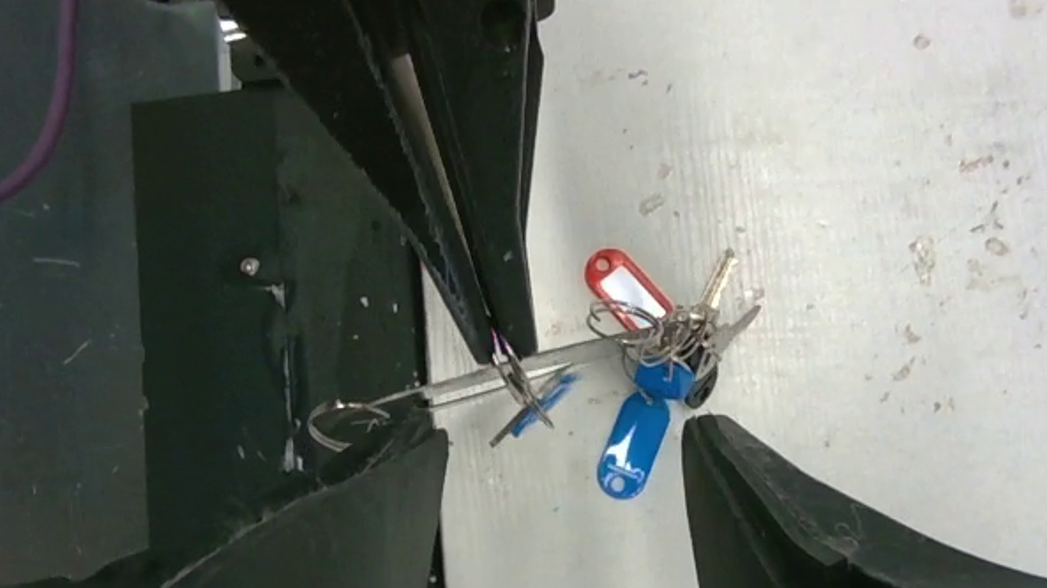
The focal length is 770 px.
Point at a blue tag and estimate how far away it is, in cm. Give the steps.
Location: (640, 426)
Opposite edges: (613, 497), (652, 399)
Size in pixels = √((652 - 613)² + (497 - 399)²) = 105 px
Actual size ≈ 4.6 cm
Depth = focal length · actual size / size in pixels = 770 · 4.6 / 105 = 33.7 cm
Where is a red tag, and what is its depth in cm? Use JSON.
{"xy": [620, 281], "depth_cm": 34.4}
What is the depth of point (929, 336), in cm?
33.7
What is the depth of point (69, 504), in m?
0.357
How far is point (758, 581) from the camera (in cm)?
9.2
